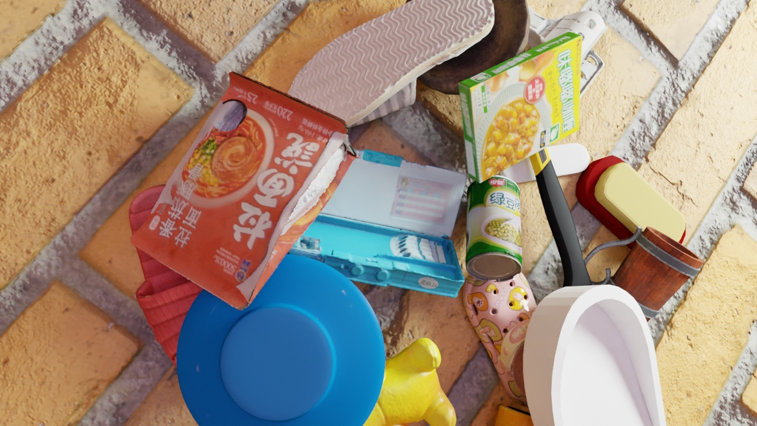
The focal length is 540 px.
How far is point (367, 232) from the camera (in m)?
0.619
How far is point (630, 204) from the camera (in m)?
0.742
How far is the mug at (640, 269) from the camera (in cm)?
71.9
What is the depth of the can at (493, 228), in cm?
67.5
